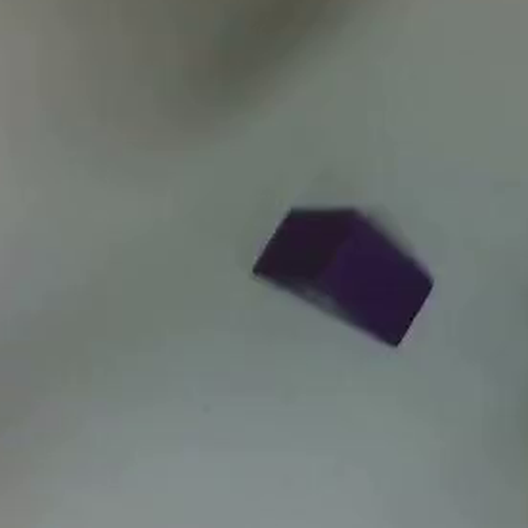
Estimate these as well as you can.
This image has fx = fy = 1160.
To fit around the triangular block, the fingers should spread 33 mm.
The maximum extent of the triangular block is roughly 57 mm.
